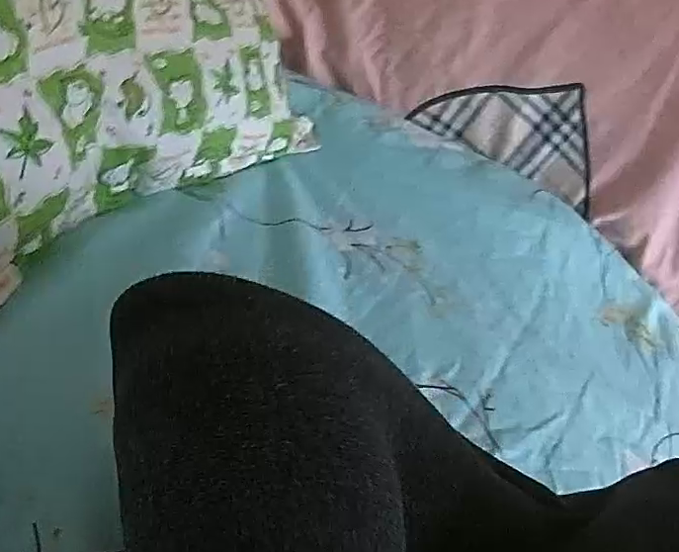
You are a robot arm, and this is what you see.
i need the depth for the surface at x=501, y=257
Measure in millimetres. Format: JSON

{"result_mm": 444}

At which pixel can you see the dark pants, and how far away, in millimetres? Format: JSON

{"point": [266, 519], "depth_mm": 94}

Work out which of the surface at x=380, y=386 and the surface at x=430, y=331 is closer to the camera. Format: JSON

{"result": "surface at x=380, y=386"}

